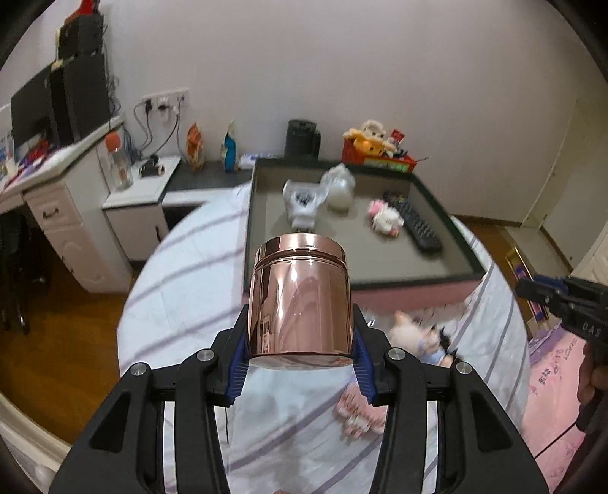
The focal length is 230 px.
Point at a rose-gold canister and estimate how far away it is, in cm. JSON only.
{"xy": [300, 307], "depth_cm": 8.9}
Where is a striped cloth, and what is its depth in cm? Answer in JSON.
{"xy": [279, 439], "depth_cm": 14.3}
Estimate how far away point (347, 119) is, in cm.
104.3
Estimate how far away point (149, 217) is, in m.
0.832
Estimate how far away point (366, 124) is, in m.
0.889
